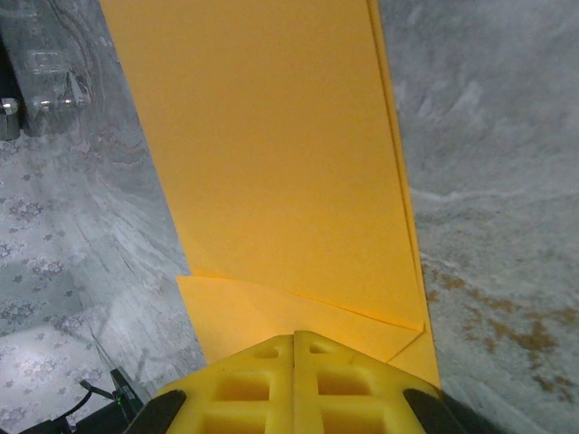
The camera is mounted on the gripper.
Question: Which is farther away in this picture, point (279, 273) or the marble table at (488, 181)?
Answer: Point (279, 273)

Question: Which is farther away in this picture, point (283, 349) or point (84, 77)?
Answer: Point (84, 77)

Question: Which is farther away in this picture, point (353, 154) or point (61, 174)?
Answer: Point (61, 174)

